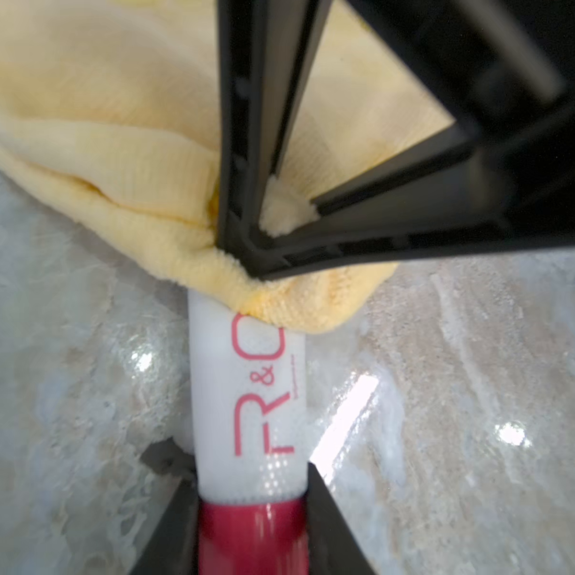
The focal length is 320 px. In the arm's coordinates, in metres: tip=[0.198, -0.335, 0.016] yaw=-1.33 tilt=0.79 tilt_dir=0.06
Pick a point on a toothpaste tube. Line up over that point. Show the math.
Toothpaste tube: pixel (247, 398)
Where the gripper would land: (254, 471)
Gap right in the picture ≈ -0.006 m
Gap up in the picture ≈ 0.020 m
Picture right, in the arm's axes = (cos(yaw), sin(yaw)) = (cos(-1.33), sin(-1.33)) = (0.238, -0.971)
Picture up, in the arm's axes = (-sin(yaw), cos(yaw)) = (0.971, 0.238)
Move = gap right * picture right + gap up * picture up = -0.006 * (0.238, -0.971) + 0.020 * (0.971, 0.238) = (0.018, 0.011) m
New position = tip + move = (0.198, -0.335) + (0.018, 0.011) = (0.216, -0.324) m
Length of the move = sqrt(0.018^2 + 0.011^2) = 0.021 m
Lined up to begin with (within 0.02 m)? 0.021 >= 0.02, so no
